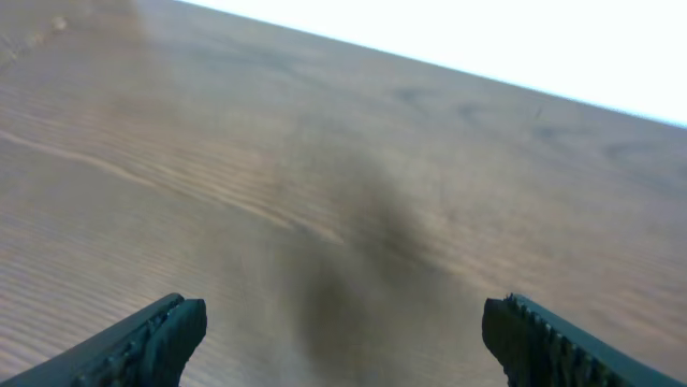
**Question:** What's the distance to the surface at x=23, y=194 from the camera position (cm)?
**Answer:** 35.7 centimetres

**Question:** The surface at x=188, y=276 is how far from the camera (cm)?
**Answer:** 32.2 centimetres

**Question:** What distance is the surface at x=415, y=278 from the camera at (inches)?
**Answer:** 13.4 inches

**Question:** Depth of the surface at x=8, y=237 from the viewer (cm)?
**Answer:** 33.0 centimetres

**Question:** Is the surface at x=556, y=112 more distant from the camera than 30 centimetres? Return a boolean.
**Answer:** True

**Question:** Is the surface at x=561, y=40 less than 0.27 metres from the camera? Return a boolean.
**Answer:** False

